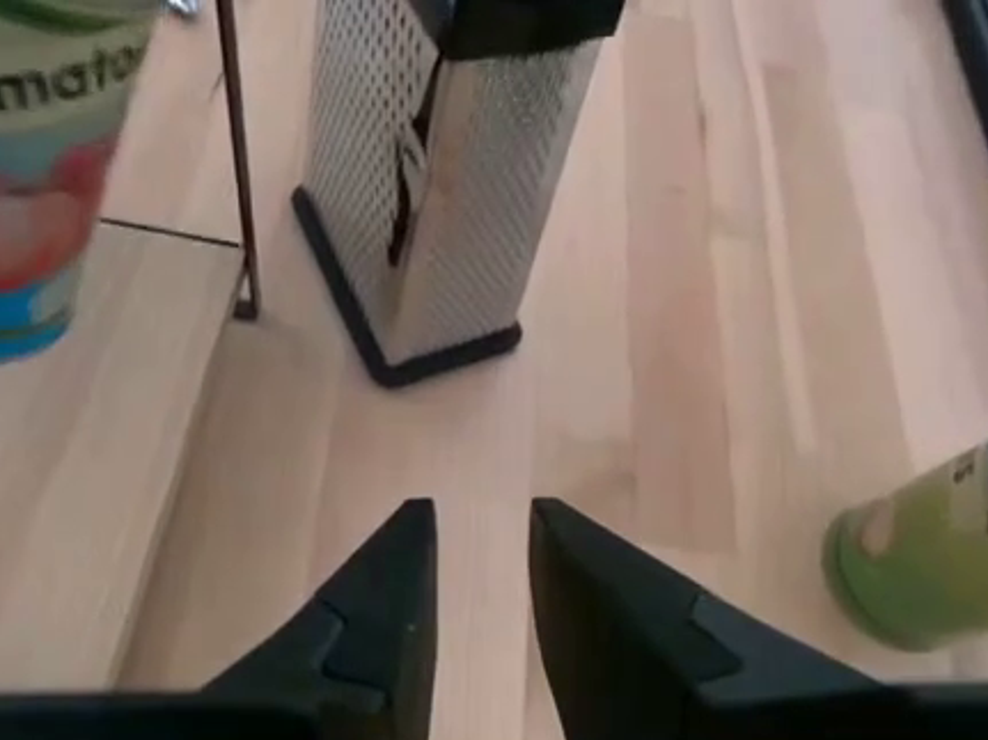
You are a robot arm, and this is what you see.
Query: To aim at the metal box grater @ (434, 184), must I shift up or down in what my camera sees?
A. down
B. up
Result: B. up
Query: lateral offset of the metal box grater @ (434, 184) from the gripper fingers, in inches?
Result: Left: 0.3 inches.
Query: How far to go forward till I'm level with the metal box grater @ (434, 184)?
A. 3.6 inches
B. 6.3 inches
Result: B. 6.3 inches
